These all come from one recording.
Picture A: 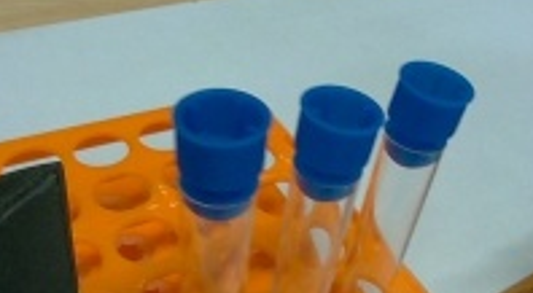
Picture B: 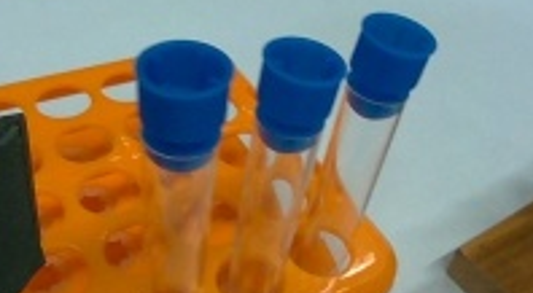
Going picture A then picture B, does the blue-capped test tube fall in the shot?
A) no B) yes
A
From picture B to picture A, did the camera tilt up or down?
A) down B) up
B
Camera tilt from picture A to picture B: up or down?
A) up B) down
B
